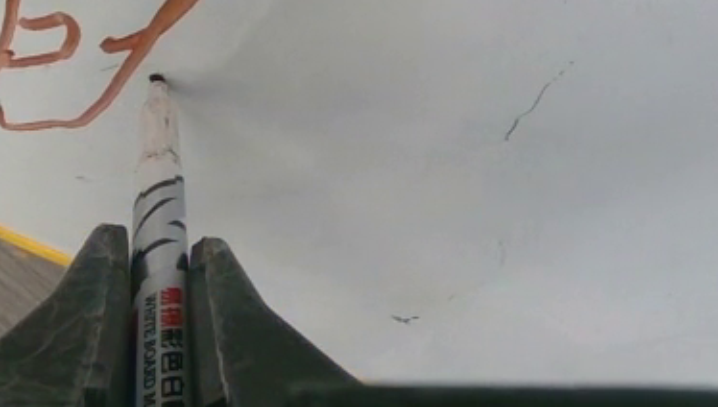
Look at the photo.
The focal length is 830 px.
camera to pixel column 156, row 256 distance pls
Report lengths in inches. -> 5.4
In this picture, how far from the camera is pixel column 444, row 267? Report lengths in inches. -> 8.9
How far from the camera would you say pixel column 20, row 402 is? Report lengths in inches. -> 2.8
Does the camera see pixel column 601, row 0 at a greater distance than pixel column 540, row 108? -> No.
